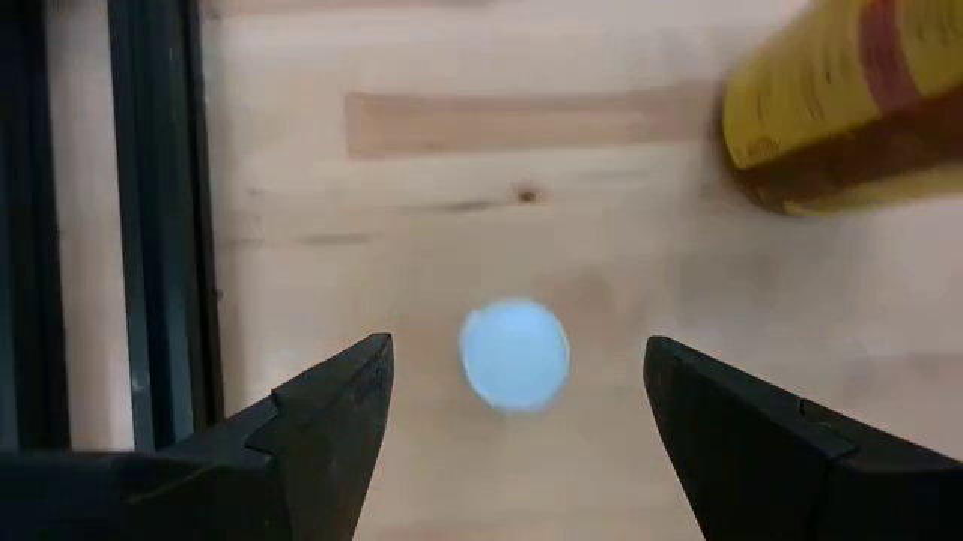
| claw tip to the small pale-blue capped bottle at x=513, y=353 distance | 1 centimetre |
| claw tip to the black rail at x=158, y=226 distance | 13 centimetres |
